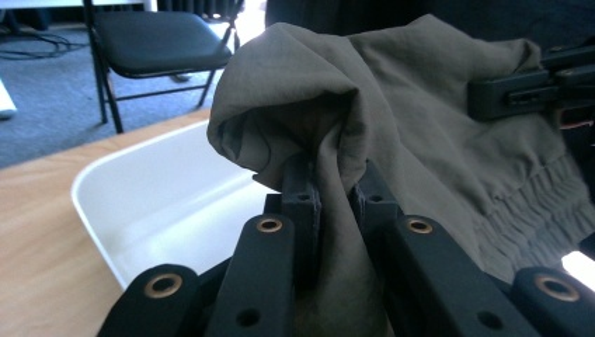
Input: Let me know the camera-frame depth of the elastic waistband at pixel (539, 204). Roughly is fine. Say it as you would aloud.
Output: Seven inches.
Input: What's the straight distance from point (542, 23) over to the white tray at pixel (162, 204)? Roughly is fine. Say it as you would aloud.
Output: Forty-seven inches.
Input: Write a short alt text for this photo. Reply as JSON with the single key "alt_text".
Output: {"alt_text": "Black robot grippers holding up a piece of cloth near a table in a room with a folding chair"}
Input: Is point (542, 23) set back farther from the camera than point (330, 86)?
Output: Yes.
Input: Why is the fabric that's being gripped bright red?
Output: The fabric isn't bright red; it's a dull grey-brown.
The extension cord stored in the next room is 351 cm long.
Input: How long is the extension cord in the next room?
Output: The extension cord in the next room is 351 cm long.
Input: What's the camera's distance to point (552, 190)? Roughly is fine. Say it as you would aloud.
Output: Seven inches.
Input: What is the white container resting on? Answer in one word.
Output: Table
